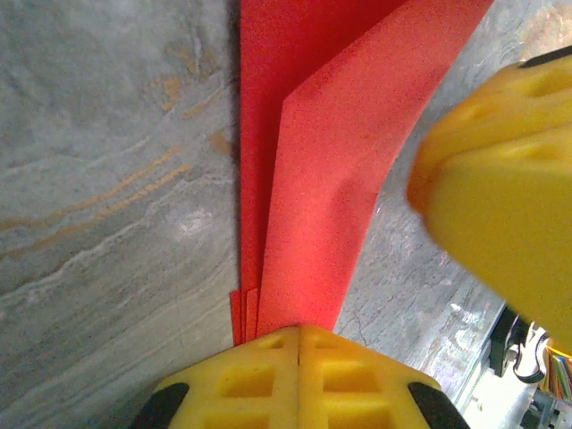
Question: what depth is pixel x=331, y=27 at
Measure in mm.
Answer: approx. 73 mm

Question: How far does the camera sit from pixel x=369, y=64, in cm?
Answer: approx. 8.4 cm

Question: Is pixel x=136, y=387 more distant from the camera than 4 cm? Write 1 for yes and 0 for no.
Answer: 1

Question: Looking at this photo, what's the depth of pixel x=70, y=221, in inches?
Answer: approx. 2.0 in

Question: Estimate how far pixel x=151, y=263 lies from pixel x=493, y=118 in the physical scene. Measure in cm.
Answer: approx. 6.7 cm

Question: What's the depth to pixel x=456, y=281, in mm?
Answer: approx. 181 mm

